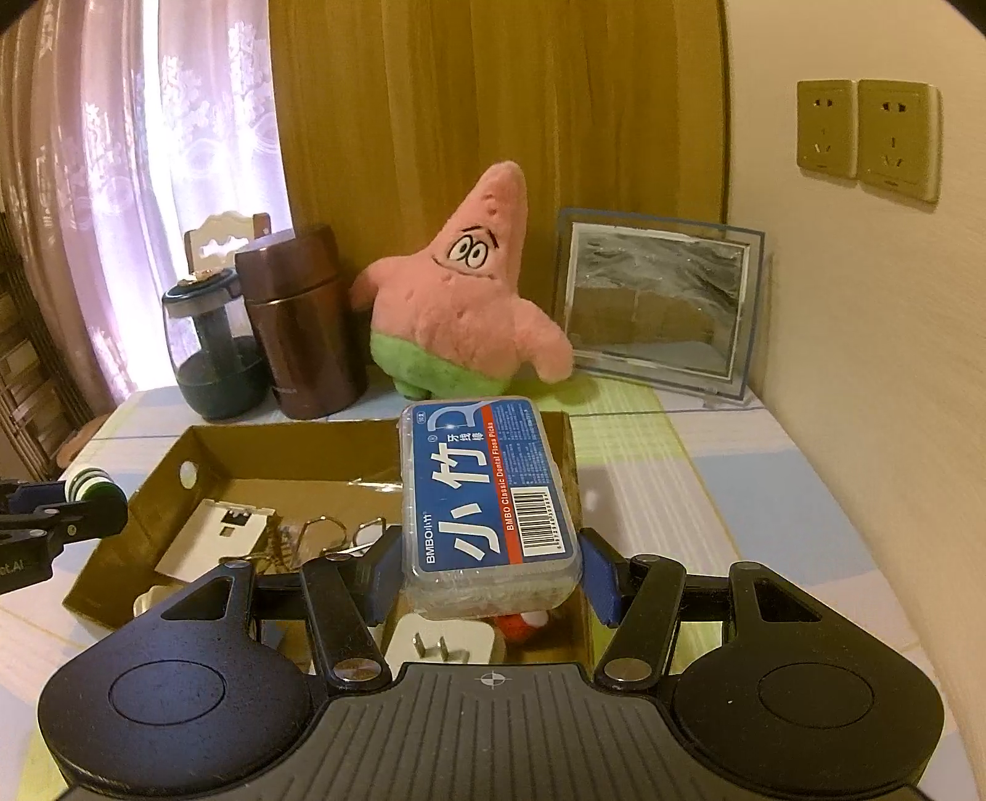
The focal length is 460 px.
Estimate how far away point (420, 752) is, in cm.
4.2
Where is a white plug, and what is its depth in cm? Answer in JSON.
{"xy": [441, 641], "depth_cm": 21.7}
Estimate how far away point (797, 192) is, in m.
0.316
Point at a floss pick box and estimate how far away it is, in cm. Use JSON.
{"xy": [487, 493], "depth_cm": 13.8}
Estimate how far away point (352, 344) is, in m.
0.474
